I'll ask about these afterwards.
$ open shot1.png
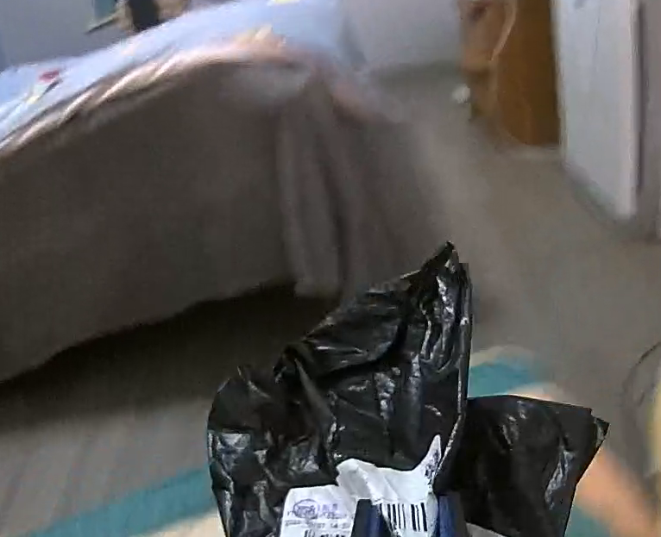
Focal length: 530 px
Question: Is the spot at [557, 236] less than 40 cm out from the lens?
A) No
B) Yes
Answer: A

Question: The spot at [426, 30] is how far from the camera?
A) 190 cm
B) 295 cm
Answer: B

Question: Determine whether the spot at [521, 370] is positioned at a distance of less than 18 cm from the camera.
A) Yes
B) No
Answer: B

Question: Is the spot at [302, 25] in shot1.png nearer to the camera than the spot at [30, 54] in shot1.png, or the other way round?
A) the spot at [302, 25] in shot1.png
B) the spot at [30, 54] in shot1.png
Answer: A

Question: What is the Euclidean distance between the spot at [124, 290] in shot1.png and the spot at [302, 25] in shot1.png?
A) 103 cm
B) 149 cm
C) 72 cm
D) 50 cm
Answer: D

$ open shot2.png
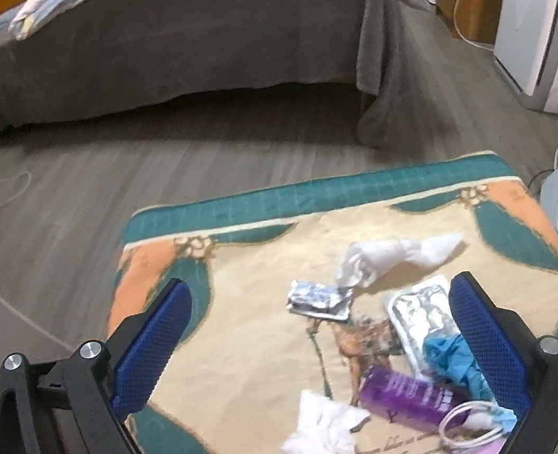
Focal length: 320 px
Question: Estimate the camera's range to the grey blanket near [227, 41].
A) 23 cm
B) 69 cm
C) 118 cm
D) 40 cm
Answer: B

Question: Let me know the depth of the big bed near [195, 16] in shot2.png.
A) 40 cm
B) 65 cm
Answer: B

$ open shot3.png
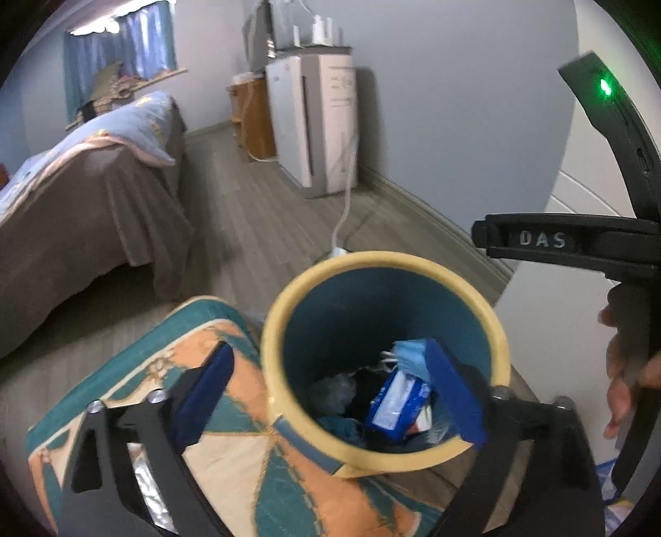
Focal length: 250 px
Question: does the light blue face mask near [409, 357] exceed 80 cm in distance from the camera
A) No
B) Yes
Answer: A

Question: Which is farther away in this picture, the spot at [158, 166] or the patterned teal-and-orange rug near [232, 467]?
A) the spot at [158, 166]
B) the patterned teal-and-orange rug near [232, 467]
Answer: A

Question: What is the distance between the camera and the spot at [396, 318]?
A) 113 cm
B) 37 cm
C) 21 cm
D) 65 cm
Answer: B

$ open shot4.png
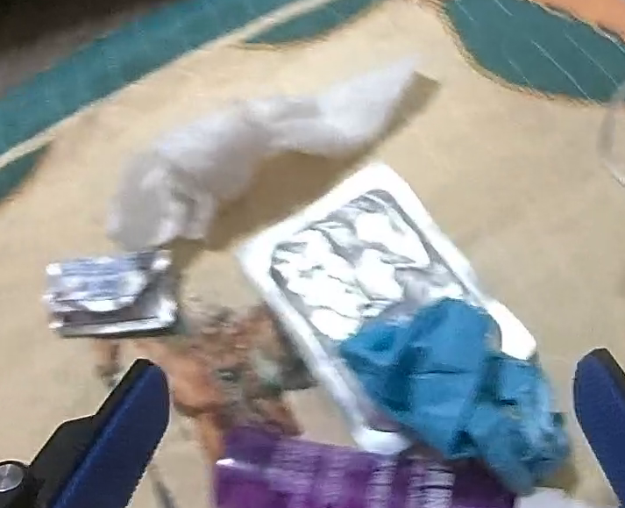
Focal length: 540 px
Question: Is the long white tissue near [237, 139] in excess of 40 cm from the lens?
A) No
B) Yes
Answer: A

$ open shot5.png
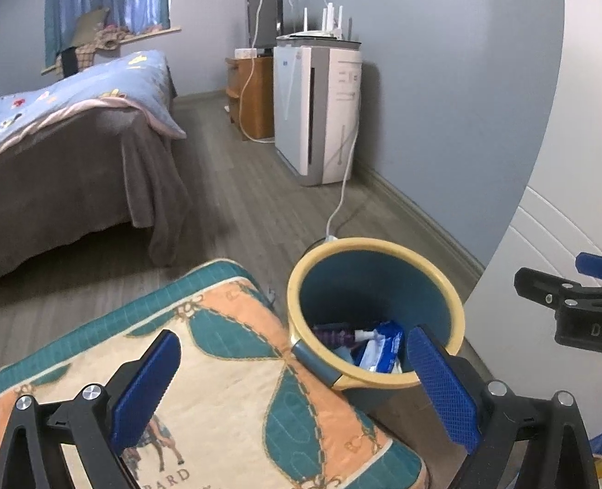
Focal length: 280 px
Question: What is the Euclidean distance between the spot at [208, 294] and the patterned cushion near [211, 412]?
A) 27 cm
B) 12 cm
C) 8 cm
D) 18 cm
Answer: D

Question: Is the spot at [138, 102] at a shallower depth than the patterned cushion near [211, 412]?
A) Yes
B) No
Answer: B

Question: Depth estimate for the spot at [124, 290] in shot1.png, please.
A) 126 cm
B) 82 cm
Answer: B

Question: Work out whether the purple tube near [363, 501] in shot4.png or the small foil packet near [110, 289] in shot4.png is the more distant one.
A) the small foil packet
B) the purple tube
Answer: A

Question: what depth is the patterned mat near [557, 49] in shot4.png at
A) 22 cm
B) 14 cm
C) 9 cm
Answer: A

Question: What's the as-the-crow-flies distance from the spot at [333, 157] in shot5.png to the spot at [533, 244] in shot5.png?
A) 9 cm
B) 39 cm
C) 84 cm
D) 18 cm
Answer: C

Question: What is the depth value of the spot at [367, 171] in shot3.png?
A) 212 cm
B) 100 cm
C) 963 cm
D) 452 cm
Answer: B

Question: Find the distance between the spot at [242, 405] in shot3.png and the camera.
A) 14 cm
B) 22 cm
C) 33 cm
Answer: B

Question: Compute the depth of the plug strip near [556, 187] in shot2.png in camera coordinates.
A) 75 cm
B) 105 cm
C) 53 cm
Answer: C

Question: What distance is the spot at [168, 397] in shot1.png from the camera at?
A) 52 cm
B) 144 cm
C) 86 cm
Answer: C

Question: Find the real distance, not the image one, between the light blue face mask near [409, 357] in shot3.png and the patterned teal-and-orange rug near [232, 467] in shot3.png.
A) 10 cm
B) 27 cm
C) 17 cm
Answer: B

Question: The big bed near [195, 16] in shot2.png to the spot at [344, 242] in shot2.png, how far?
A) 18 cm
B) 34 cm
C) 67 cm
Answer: C

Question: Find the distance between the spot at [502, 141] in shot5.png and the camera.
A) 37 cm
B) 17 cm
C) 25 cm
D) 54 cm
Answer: D

